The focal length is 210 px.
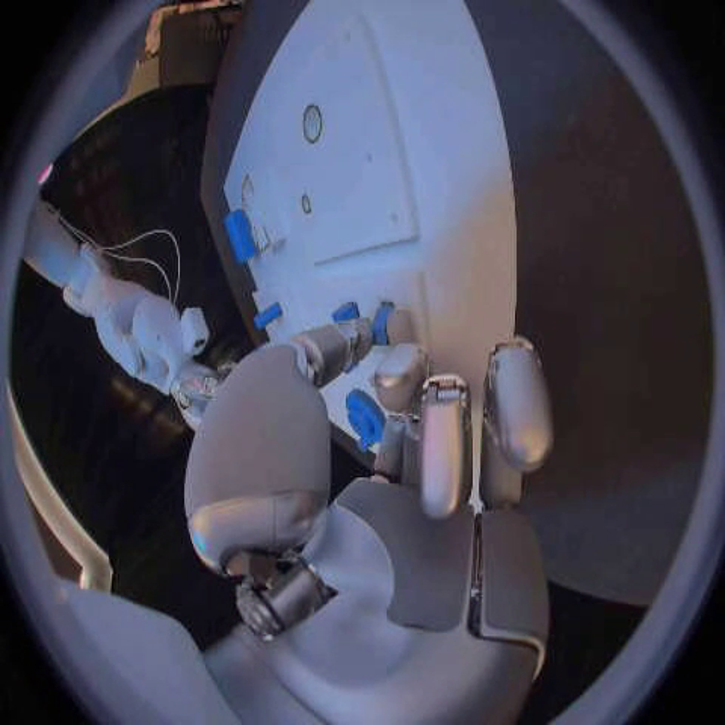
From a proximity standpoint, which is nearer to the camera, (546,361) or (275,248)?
(546,361)

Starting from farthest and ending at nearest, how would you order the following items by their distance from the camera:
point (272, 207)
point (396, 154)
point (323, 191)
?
point (272, 207)
point (323, 191)
point (396, 154)

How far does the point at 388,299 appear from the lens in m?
0.13

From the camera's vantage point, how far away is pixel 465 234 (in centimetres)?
8.5

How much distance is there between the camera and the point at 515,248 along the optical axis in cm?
7.2

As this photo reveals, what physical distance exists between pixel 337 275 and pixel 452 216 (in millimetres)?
96

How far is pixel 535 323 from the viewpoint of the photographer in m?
0.08

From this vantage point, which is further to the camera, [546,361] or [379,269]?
[379,269]

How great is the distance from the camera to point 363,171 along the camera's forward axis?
96 millimetres

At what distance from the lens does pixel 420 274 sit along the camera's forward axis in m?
0.11

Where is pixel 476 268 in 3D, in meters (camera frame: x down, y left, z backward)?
(-0.038, -0.055, -0.089)

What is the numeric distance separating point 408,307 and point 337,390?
171 mm

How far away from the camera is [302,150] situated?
11.2 centimetres

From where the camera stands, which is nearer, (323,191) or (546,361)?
(546,361)

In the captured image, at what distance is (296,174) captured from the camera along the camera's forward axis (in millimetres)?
127

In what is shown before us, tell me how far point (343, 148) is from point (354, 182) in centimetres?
1.8

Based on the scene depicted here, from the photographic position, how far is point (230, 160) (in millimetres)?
205

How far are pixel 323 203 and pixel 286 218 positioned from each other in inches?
2.34

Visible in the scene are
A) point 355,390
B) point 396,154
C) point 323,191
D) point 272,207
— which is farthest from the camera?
point 355,390

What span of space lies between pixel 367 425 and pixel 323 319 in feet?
0.34

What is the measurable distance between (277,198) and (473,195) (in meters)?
0.16

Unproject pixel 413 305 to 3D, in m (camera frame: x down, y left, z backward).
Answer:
(-0.027, -0.029, -0.120)

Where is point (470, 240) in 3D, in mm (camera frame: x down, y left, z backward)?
(-47, -51, -85)
